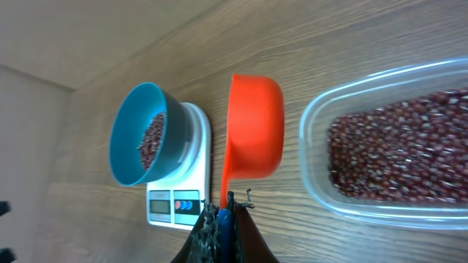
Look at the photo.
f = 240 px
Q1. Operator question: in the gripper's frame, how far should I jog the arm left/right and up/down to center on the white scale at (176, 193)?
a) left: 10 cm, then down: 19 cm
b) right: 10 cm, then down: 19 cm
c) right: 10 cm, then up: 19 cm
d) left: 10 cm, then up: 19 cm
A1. a

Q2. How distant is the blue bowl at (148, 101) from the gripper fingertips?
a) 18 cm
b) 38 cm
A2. b

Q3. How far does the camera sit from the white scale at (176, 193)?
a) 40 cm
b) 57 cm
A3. a

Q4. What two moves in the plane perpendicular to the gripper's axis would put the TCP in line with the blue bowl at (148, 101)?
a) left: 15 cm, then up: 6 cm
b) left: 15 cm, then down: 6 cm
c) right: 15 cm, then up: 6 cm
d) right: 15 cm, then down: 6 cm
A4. b

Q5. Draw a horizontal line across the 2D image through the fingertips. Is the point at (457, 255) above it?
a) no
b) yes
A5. a

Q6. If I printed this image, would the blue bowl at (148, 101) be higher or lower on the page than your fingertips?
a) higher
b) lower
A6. a

